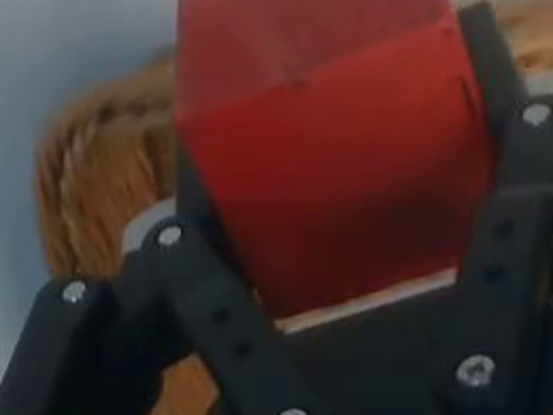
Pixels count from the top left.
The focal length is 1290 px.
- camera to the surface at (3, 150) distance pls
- about 431 mm
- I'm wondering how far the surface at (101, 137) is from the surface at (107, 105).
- about 12 mm
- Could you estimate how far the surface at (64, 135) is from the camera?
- about 353 mm
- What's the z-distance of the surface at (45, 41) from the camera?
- about 410 mm
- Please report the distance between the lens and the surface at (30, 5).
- about 402 mm
